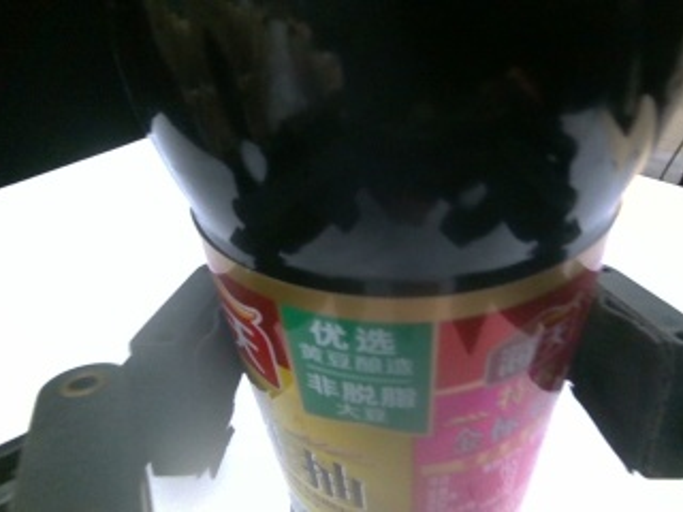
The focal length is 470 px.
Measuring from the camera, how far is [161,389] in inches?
2.61

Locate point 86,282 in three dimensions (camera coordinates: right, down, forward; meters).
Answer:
(-0.149, 0.016, 0.275)

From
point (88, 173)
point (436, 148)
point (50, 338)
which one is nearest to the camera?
point (436, 148)

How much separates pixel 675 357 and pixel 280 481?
0.473ft

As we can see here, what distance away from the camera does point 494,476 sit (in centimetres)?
6.1

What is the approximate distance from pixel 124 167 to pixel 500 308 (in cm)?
41.7

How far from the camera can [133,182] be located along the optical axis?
37.6 cm

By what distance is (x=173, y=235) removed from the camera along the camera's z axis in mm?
307

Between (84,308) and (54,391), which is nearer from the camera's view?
(54,391)

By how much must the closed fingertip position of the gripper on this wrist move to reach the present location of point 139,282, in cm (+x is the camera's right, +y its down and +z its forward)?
(-12.9, 0.9, 15.8)

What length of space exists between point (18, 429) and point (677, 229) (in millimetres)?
379

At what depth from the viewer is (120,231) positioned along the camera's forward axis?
31.6cm

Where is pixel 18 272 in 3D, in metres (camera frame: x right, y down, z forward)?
(-0.198, 0.010, 0.289)

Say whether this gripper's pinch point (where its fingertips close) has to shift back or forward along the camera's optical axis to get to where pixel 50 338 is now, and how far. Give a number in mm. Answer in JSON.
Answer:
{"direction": "forward", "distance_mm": 128}

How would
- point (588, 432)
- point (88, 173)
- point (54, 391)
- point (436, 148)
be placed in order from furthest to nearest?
point (88, 173) → point (588, 432) → point (54, 391) → point (436, 148)

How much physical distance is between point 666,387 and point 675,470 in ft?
0.051

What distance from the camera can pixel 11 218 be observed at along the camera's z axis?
0.344m

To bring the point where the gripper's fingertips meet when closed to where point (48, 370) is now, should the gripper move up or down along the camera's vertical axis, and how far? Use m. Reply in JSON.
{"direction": "down", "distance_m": 0.048}

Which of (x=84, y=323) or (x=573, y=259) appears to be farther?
(x=84, y=323)

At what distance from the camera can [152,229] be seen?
0.316 m

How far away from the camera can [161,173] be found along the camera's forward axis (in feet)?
1.258

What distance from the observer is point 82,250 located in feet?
0.989

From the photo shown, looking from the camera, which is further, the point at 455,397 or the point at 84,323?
the point at 84,323

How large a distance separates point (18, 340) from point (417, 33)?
27.5cm

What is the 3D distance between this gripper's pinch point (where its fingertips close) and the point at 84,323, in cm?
20.1

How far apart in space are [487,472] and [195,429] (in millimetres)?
43

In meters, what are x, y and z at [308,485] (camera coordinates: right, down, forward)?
(-0.005, 0.034, 0.068)
